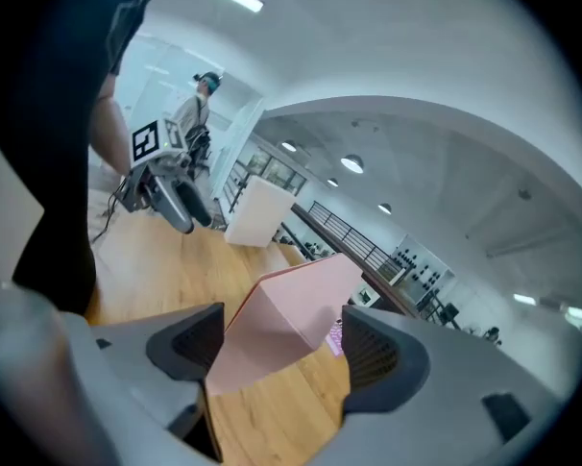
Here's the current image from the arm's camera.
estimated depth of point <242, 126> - 2.5 metres
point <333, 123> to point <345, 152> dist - 1.6 metres
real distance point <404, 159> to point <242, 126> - 4.2 metres
